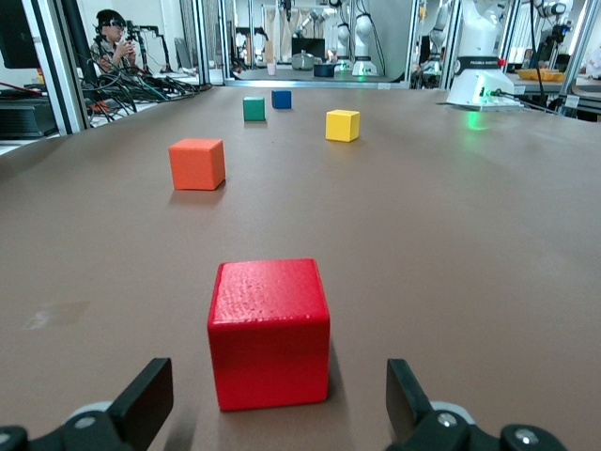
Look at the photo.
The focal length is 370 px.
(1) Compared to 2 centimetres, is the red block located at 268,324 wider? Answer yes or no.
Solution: yes
